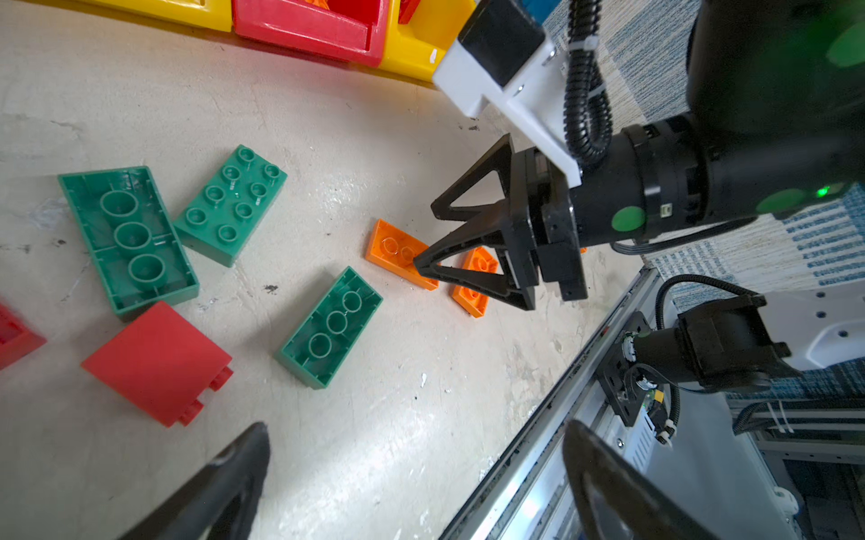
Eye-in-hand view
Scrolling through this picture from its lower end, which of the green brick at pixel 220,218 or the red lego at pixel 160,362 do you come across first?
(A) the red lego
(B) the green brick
A
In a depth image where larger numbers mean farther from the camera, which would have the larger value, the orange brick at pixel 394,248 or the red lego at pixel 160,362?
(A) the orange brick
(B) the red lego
A
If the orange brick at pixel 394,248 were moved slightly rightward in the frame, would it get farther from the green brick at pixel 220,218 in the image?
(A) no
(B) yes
B
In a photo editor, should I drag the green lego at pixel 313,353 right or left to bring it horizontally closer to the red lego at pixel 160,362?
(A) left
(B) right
A
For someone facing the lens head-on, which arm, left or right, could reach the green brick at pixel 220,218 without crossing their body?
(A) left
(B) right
B
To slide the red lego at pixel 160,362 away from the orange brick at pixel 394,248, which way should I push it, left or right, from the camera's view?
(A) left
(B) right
A
